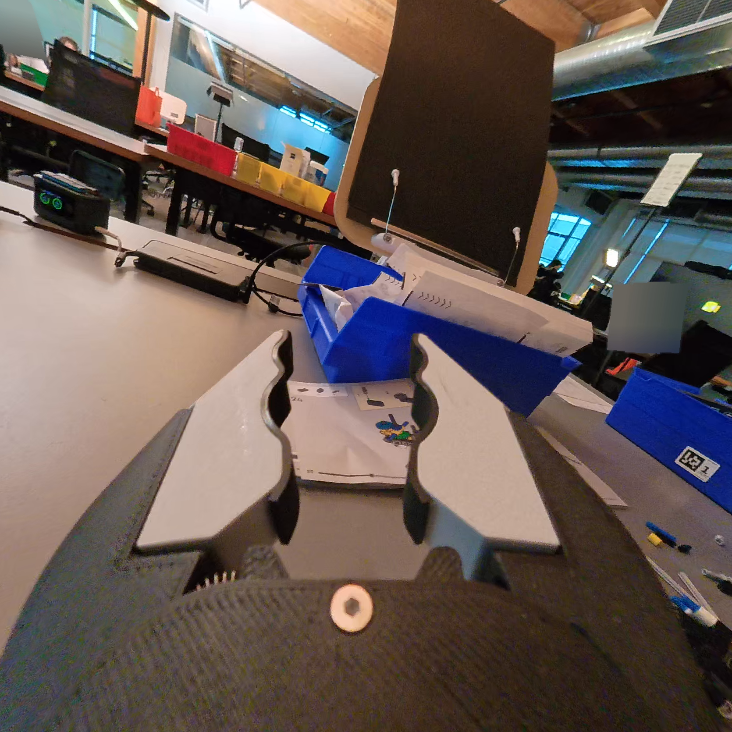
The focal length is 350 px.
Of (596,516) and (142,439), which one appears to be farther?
(142,439)

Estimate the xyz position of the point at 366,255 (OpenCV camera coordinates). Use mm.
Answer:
(-3, -591, 1875)

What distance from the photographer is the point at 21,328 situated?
25.0cm

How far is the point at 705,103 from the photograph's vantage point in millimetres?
4027

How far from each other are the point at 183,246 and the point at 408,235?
37.9 cm

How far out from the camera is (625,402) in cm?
58.9

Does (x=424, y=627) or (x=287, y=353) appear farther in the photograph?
(x=287, y=353)

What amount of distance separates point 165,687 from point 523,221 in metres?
0.635

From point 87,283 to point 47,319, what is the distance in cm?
9.6

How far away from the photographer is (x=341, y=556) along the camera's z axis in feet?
0.623

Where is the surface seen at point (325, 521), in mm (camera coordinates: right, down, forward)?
(-24, 90, 206)

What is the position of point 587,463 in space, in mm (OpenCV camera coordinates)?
(265, 115, 431)

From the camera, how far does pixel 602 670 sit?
0.045m

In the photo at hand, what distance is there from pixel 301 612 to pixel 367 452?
0.715 ft

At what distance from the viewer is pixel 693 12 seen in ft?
7.706

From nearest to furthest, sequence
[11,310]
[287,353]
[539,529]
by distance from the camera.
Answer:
[539,529] → [287,353] → [11,310]

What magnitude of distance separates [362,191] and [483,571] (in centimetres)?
48.4

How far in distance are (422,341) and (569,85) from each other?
4740 mm

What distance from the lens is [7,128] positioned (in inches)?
50.29

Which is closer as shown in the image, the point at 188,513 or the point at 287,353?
the point at 188,513

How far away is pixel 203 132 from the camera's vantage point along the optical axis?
10.246 feet

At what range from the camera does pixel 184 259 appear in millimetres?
454

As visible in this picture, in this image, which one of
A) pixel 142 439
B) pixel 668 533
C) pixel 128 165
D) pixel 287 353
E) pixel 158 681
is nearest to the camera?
pixel 158 681
